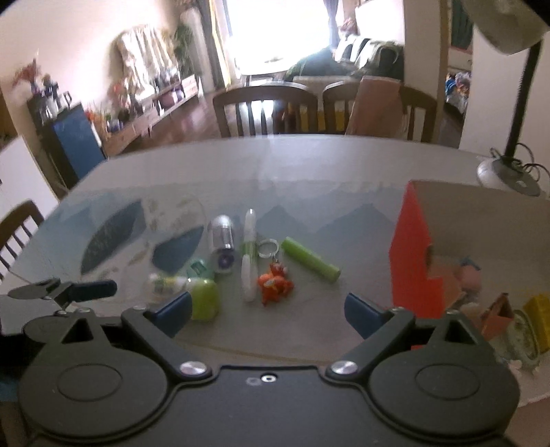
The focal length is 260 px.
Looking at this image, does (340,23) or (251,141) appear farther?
(340,23)

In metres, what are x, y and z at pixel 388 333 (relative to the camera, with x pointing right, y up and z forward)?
(0.038, -0.031, 0.071)

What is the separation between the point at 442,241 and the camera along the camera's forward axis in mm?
251

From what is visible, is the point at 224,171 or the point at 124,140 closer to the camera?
the point at 224,171

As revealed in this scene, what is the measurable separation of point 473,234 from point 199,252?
0.346 meters

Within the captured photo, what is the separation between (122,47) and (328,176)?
11.438 feet

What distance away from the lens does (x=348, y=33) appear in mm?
3092

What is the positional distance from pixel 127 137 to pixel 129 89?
74.7 centimetres

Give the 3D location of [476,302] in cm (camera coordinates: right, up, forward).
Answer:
(23.1, -7.6, 21.2)

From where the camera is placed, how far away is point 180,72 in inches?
135.20

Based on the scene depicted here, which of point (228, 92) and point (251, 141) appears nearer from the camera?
point (251, 141)

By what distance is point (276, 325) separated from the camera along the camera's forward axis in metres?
0.245

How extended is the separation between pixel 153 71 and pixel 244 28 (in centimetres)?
185.7

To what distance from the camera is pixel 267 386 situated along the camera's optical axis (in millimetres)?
51

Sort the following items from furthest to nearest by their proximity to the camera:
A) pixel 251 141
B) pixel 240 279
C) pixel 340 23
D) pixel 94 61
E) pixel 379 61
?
1. pixel 340 23
2. pixel 94 61
3. pixel 379 61
4. pixel 251 141
5. pixel 240 279

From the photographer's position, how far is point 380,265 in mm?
276

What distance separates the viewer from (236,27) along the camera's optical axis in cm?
340.2

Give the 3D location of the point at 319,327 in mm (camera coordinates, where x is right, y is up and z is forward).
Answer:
(48, -91, 236)

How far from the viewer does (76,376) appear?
1.64 inches

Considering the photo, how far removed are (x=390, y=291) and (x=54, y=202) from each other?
230.6 cm

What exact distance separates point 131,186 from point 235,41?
4580 millimetres

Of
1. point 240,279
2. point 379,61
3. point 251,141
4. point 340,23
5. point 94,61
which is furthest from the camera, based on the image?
point 340,23

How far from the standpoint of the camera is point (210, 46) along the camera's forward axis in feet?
11.577
